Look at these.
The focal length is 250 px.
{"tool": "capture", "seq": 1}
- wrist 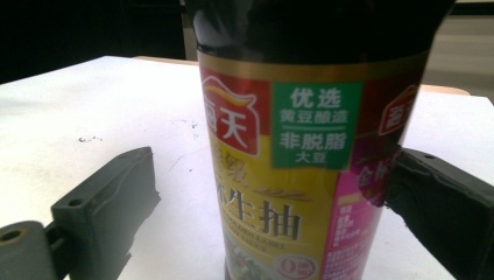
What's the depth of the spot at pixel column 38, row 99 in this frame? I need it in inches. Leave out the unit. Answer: 16.6
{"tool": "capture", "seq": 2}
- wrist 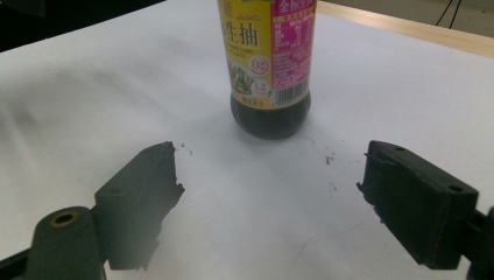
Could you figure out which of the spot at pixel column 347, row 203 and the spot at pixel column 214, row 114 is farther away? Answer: spot at pixel column 214, row 114
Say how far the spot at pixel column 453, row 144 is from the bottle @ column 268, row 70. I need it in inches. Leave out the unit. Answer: 6.1
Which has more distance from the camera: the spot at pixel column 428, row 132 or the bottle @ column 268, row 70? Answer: spot at pixel column 428, row 132
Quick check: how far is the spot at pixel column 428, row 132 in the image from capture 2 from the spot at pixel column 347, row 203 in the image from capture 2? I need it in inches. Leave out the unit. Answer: 3.9
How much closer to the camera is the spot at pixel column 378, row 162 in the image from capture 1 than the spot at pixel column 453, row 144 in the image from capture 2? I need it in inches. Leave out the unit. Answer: 5.4
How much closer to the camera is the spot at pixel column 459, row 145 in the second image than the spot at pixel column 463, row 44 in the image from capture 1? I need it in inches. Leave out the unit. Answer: 40.2
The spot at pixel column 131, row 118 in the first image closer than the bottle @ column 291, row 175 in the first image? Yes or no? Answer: no
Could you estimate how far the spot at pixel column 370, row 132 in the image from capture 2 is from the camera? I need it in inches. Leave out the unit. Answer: 8.1
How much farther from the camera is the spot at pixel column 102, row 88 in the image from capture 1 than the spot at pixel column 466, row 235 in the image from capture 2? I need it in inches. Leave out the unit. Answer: 15.5
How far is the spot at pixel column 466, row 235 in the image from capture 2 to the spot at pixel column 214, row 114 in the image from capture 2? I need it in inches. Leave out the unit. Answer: 7.9
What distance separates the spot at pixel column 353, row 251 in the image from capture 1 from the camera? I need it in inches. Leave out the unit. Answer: 2.7
